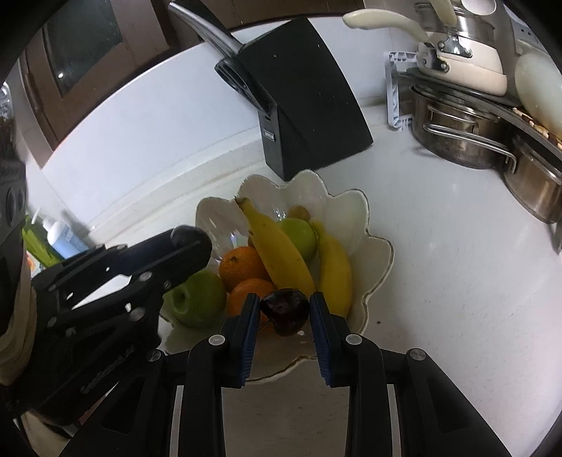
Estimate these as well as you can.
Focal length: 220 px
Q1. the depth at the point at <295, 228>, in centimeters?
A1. I'd estimate 18.0 centimeters.

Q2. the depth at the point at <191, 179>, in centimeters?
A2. I'd estimate 35.8 centimeters.

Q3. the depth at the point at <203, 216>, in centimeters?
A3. I'd estimate 21.8 centimeters.

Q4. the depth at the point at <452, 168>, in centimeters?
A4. I'd estimate 25.1 centimeters.

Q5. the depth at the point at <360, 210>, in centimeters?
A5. I'd estimate 16.4 centimeters.

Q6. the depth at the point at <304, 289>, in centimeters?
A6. I'd estimate 14.8 centimeters.

